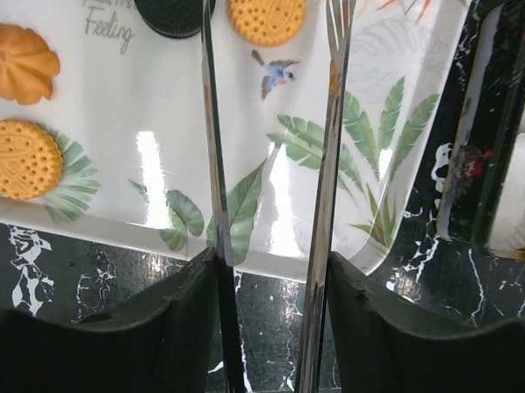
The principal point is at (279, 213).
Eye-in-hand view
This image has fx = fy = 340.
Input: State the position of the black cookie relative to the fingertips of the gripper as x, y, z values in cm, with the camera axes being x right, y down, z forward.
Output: (-5.9, -13.2, 4.6)
